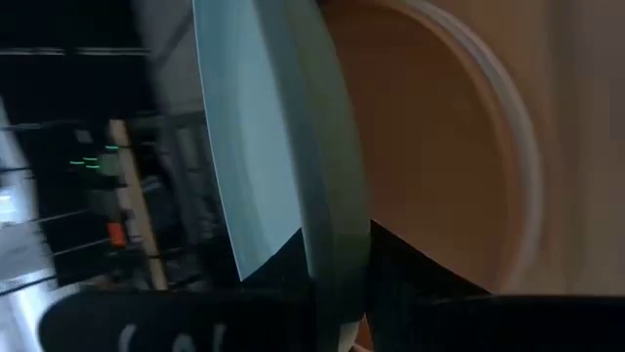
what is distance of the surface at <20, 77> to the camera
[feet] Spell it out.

eight feet

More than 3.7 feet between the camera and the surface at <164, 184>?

yes

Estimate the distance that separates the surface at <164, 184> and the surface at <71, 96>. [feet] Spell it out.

four feet

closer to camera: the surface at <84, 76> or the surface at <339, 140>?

the surface at <339, 140>

